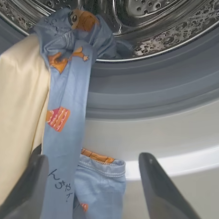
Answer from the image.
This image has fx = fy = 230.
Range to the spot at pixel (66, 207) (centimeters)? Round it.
23 centimeters
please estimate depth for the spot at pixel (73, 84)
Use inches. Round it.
7 inches
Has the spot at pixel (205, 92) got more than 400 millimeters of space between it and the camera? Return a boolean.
false
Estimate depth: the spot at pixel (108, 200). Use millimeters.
251 millimeters
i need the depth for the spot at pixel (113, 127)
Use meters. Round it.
0.22 meters
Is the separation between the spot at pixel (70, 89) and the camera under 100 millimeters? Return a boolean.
false
